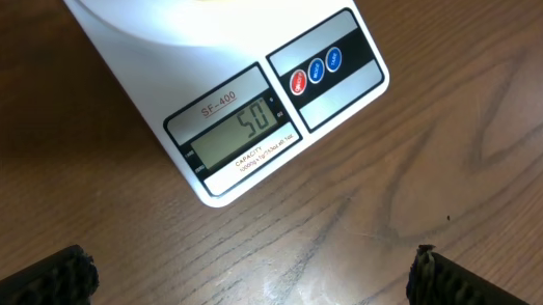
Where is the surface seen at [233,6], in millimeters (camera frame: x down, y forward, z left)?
(-81, 185, 21)

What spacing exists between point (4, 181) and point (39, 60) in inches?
2.79

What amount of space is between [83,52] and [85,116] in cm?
3.8

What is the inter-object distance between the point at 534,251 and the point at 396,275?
12.5 centimetres

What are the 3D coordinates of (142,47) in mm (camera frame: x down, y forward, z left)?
(-57, 177, 69)

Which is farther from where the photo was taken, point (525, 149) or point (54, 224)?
point (525, 149)

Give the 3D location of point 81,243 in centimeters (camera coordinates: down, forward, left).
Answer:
(5.2, 18.8, 10.9)

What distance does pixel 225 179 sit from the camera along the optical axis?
194mm

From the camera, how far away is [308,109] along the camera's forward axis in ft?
0.690

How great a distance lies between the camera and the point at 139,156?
199 millimetres

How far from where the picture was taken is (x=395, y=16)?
0.824 ft

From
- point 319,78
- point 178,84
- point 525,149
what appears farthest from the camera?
point 525,149

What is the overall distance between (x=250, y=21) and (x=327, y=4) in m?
0.053

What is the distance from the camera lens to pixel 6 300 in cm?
6.3

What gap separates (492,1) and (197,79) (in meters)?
0.249

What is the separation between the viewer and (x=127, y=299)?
0.633 ft

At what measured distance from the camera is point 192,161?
0.187m

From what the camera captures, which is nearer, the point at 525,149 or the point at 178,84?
the point at 178,84

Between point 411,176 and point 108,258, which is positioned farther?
point 411,176

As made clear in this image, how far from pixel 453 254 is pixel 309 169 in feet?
0.424

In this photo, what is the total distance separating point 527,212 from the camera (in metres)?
0.275

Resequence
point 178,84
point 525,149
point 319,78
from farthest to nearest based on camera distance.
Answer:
point 525,149
point 319,78
point 178,84

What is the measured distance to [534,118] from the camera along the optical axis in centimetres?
28.2
